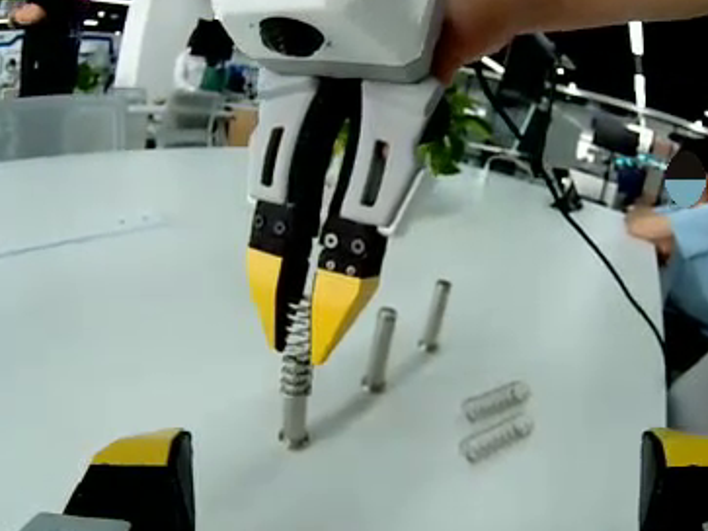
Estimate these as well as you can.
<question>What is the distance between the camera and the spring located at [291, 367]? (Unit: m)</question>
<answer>0.191 m, roughly.</answer>
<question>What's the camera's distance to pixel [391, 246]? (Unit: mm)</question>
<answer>555 mm from the camera.</answer>
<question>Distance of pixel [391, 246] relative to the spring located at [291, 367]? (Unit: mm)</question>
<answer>It comes to 380 mm.</answer>
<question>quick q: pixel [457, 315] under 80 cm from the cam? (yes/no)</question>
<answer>Yes.</answer>
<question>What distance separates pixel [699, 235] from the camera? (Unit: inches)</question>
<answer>About 33.6 in.</answer>
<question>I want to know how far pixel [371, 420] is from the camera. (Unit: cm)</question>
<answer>I'd estimate 24.1 cm.</answer>
